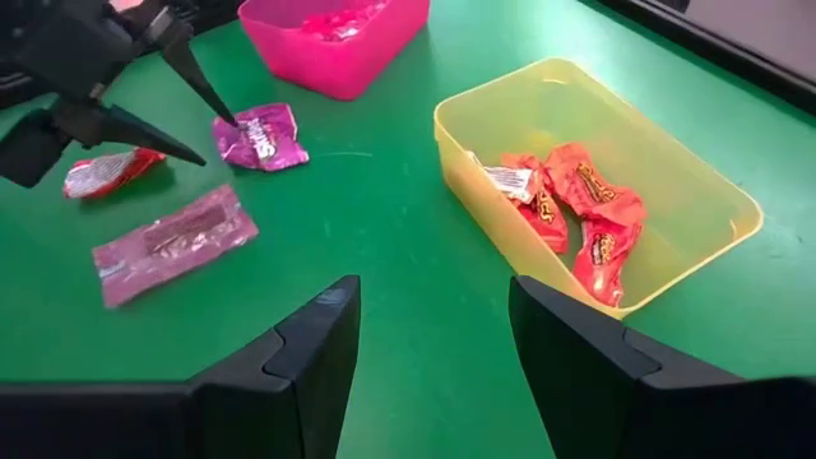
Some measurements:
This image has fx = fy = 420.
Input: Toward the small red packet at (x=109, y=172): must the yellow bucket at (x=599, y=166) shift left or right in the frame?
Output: left
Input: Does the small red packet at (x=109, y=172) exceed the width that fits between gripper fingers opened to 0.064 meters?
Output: no
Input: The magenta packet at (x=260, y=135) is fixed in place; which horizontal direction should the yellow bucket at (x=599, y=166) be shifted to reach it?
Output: left
